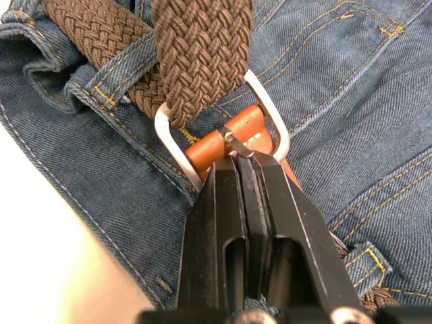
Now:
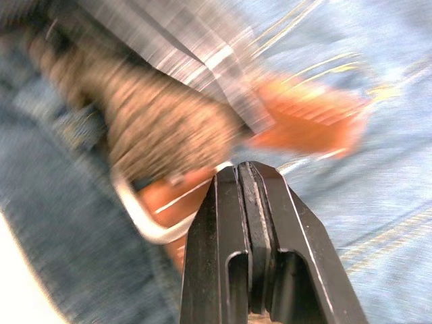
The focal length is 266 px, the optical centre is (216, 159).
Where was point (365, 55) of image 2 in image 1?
[365, 2]
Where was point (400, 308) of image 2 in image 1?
out of view
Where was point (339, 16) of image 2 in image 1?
out of view
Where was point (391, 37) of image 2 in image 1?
out of view
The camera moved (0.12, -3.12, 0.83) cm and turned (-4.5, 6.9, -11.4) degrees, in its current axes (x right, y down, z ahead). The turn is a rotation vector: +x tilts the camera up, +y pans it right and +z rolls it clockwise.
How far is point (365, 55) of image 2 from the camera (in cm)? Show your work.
Match in image 1: (365, 2)
Lens distortion: small
With the camera's turn undone = (365, 2) rotated by (4.5, -6.9, 11.4) degrees = (360, 14)
Parallax in y = 14 - 55 = -41 px
Pixels from centre = 14 - 159 = -145 px
Depth = (focal length * move down - pixels from centre * move ahead) / parallax = (266 * (-3.12) - (-145) * 0.83) / (-41) = (-829.92 - (-120.35)) / (-41) = -709.57 / (-41) = 17.3 cm
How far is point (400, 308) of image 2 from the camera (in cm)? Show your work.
Match in image 1: out of view, so can't triangulate
Depth ≈ 12.7 cm
